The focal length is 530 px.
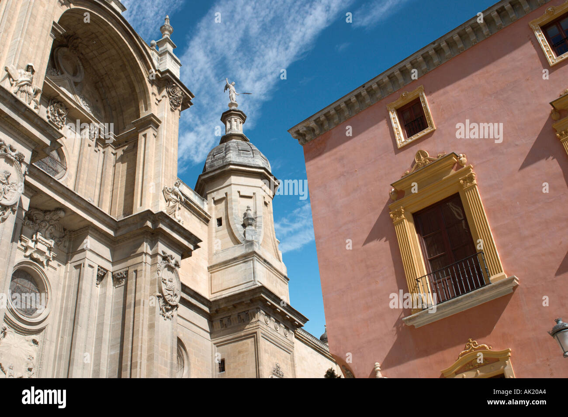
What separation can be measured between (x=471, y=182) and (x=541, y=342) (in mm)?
3763

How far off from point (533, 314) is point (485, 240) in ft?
6.03

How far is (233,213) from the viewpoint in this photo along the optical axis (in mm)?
26203

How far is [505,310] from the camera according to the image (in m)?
10.5

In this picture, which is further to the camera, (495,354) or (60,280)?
(60,280)

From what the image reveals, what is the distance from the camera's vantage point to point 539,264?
34.6ft

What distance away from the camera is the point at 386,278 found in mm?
12641

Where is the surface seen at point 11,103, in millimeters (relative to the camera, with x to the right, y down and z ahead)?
(-5834, -2260, 11383)

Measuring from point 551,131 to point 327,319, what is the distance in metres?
6.71

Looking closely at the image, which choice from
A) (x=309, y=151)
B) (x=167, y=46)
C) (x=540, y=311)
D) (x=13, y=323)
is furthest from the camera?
(x=167, y=46)

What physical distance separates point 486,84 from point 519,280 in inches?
199

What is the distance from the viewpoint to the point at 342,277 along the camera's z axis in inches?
531

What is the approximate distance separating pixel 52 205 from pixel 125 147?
4.89m

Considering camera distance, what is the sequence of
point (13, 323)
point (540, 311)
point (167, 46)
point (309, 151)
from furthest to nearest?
point (167, 46) > point (309, 151) > point (13, 323) > point (540, 311)

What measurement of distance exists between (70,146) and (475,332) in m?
13.4

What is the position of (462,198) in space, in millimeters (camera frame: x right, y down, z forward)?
(4040, -232, 12031)

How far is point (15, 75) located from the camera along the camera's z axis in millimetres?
12172

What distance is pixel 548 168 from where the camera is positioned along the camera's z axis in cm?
1118

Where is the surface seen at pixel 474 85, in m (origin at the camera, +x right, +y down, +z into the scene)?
(4.73, -3.05, 13.19)

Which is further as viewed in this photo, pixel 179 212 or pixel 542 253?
pixel 179 212

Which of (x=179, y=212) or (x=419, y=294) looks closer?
(x=419, y=294)

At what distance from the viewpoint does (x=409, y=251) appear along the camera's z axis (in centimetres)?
1236

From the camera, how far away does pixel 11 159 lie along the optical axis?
11.2m
